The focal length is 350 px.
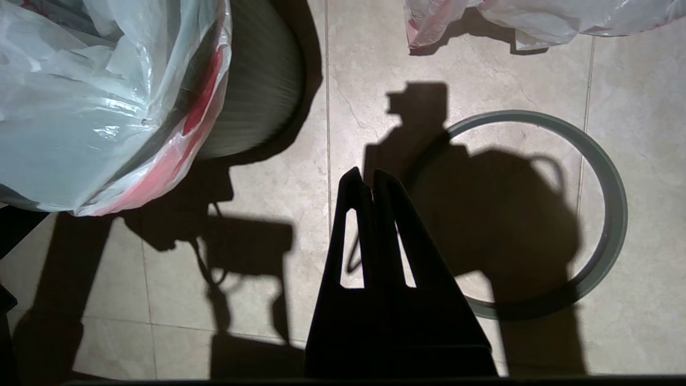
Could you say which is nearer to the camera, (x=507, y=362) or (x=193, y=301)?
(x=507, y=362)

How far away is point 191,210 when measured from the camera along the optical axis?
0.518 meters

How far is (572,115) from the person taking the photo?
393 mm

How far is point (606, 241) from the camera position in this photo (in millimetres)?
402

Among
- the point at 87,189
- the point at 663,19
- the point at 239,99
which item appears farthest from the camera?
the point at 663,19

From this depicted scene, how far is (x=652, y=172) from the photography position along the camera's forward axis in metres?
0.383

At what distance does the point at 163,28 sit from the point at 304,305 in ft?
1.347

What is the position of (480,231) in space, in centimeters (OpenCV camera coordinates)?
(17.1, 4.8, 43.3)

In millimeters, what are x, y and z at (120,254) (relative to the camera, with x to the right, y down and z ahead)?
(-362, 101, 559)

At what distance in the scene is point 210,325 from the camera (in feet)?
1.769

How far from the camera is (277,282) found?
0.504m

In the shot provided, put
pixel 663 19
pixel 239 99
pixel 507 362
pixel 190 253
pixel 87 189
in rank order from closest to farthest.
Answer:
pixel 87 189 < pixel 239 99 < pixel 663 19 < pixel 507 362 < pixel 190 253

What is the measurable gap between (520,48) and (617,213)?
221 mm

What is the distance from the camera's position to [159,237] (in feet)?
1.763

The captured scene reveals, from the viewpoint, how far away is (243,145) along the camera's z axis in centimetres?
37.7

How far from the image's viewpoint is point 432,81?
42.0 cm

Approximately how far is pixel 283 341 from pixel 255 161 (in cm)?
27.0

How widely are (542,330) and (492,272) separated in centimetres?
9.7

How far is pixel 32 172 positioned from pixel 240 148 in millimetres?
185

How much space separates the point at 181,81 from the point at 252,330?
433mm

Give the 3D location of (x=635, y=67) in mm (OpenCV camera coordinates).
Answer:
(318, -136, 374)
